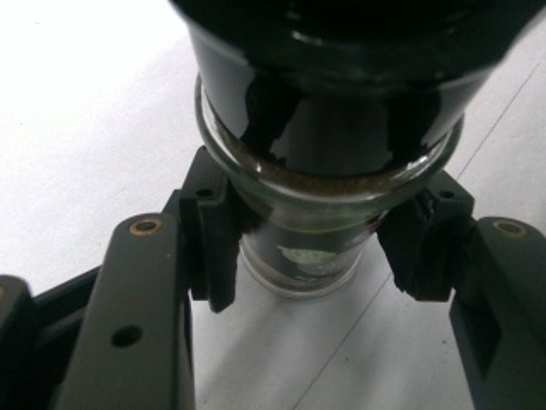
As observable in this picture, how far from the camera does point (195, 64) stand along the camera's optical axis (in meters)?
0.166

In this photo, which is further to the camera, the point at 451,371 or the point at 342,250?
the point at 451,371

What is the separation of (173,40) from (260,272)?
124 mm

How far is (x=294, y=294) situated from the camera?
0.118 meters

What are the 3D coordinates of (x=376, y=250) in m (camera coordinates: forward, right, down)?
(0.129, 0.036, 0.016)

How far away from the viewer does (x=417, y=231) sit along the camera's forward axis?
0.069 m

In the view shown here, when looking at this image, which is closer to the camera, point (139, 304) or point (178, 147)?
point (139, 304)

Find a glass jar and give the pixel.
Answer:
(306,257)

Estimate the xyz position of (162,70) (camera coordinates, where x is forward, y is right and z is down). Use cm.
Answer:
(16.4, -4.8, -5.9)

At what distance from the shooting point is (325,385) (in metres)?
0.112

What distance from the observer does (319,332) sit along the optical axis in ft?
0.389

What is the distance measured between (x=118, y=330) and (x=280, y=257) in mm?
45

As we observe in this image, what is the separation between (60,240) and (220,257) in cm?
9.1

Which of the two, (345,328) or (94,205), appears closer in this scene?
(345,328)

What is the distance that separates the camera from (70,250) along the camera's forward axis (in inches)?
5.20

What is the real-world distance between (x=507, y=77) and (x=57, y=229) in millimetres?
194

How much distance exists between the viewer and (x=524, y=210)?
0.133m

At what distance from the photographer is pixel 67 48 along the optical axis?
0.170 metres
